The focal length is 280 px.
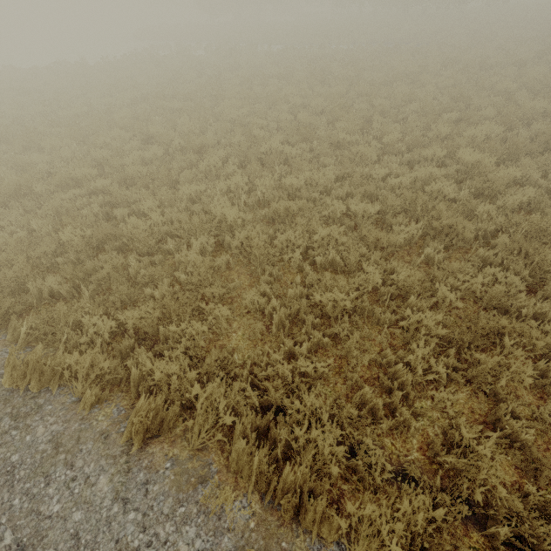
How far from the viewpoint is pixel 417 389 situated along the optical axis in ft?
12.0

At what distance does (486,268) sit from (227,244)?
465cm

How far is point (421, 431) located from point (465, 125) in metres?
10.1

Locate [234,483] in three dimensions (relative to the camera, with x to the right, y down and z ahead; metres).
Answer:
(-0.42, 2.10, 2.83)

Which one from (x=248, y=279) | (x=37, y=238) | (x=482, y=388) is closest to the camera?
(x=482, y=388)

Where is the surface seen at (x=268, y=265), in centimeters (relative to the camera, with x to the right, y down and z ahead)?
(-14, -19, 520)

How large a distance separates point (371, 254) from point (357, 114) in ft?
24.3

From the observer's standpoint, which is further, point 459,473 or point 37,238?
point 37,238

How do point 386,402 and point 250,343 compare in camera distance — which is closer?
point 386,402

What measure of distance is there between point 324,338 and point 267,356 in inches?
35.7

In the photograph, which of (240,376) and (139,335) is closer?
(240,376)

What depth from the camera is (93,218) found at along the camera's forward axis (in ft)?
20.4

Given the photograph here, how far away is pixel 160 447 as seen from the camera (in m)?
3.01

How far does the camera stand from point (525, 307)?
13.4 feet

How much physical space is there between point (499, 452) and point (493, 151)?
750 centimetres

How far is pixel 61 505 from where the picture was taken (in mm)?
2576

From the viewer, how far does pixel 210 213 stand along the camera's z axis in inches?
243

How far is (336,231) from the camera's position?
5185 mm

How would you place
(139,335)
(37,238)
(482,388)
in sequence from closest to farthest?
(482,388) → (139,335) → (37,238)

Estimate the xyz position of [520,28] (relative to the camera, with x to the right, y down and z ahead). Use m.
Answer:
(18.67, -18.88, 21.26)

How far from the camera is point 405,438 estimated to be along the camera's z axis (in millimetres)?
3290

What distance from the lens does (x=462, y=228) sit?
198 inches
